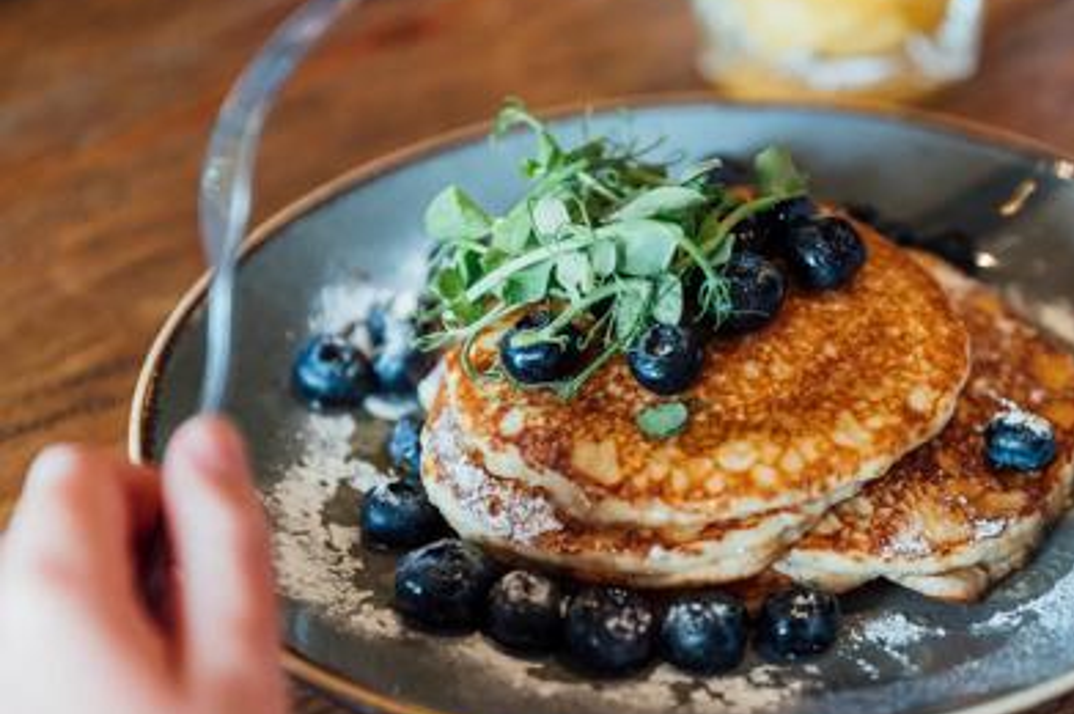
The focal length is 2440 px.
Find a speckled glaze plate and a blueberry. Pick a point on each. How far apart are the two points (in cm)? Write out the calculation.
Speckled glaze plate: at (888, 643), depth ≈ 51.7 cm
Blueberry: at (443, 586), depth ≈ 50.8 cm
Difference in the image plane ≈ 9.4 cm
Depth difference = 51.7 - 50.8 = 0.9 cm
Total distance = √(difference in the image plane² + depth difference²) = √(9.4² + 0.9²) = 9.4 cm
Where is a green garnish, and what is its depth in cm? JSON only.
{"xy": [591, 243], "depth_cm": 53.8}
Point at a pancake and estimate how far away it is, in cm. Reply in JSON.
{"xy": [737, 407], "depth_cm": 53.4}
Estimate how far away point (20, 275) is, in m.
0.668
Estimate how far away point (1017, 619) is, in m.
0.518
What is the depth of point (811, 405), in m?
0.537
